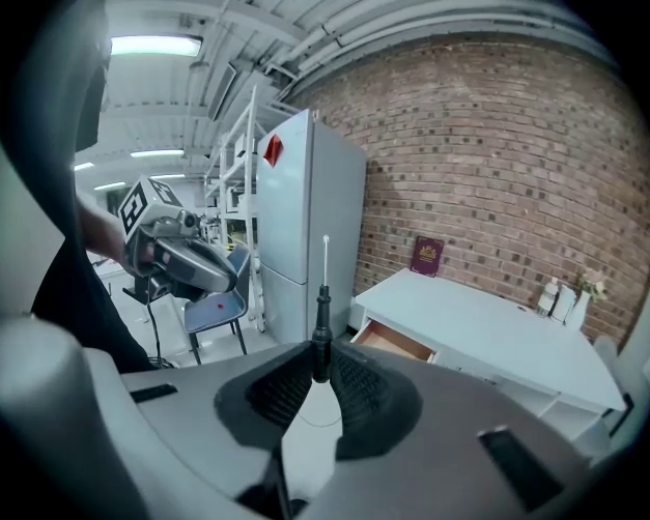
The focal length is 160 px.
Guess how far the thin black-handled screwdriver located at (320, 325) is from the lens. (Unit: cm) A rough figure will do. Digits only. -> 11
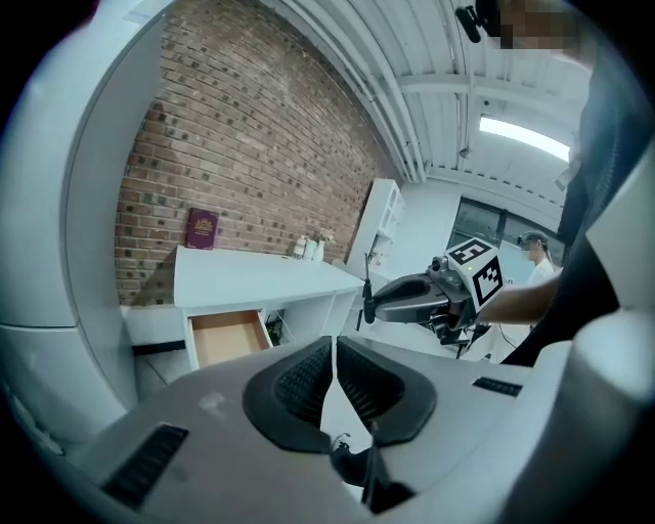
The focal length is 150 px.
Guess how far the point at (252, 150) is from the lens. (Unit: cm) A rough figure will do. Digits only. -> 74
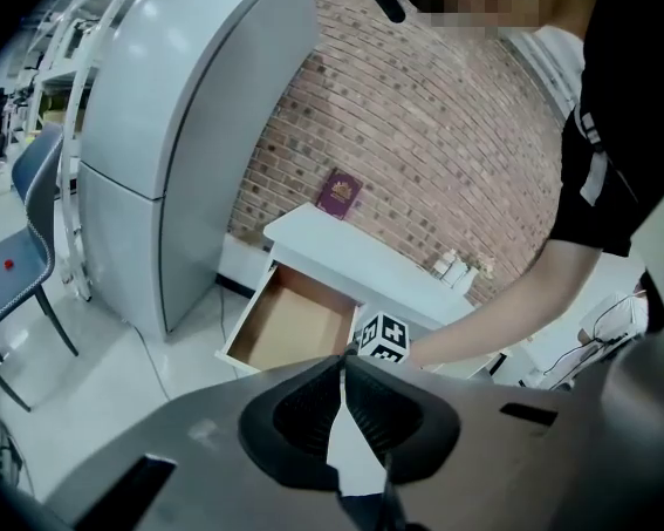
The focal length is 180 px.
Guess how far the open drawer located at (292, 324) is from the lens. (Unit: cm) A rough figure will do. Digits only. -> 53
